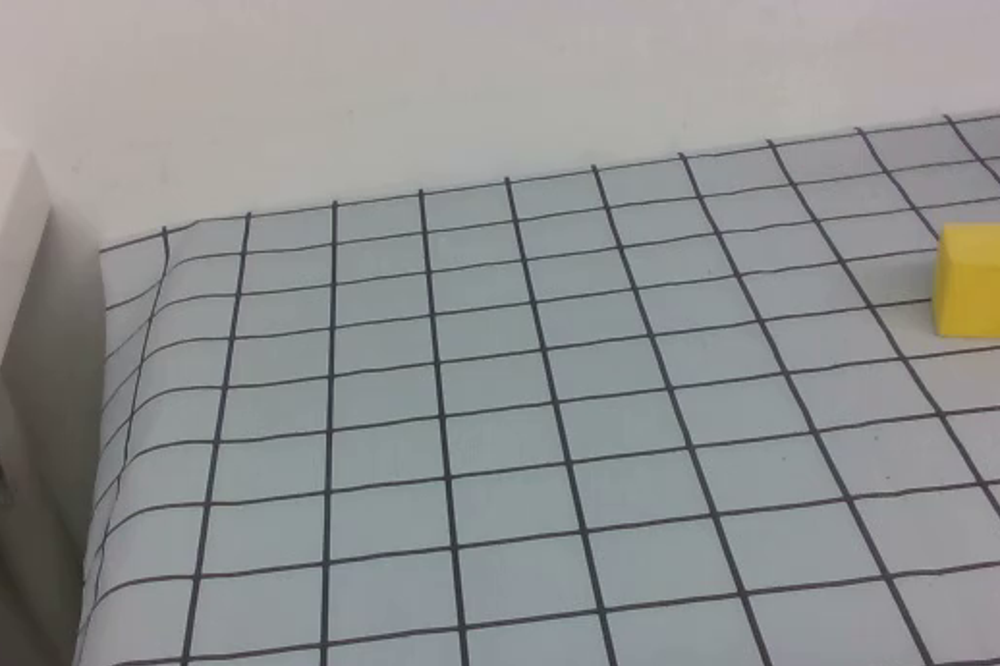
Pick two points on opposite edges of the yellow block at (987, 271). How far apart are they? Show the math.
True size ≈ 5.3 cm
Edges: (987, 224), (987, 336)
Apparent size = 336 - 224 = 112 px
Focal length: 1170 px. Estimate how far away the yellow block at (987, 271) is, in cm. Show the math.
Depth = focal length × true size / apparent size = 1170 × 5.3 / 112 = 55.4 cm
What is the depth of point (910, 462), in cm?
49.8
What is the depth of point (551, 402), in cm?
56.1
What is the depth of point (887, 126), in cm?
75.5
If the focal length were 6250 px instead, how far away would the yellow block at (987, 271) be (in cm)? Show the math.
Depth = focal length × true size / apparent size = 6250 × 5.3 / 112 = 295.8 cm
